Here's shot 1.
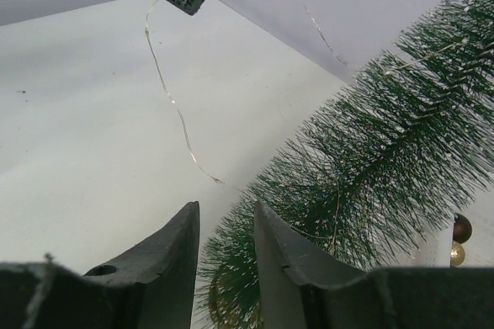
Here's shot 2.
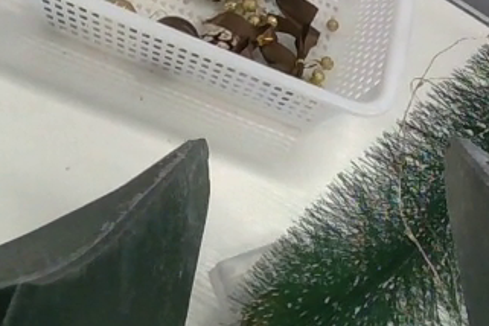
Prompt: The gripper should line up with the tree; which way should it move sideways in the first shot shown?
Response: right

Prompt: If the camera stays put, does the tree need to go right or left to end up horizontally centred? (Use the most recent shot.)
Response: left

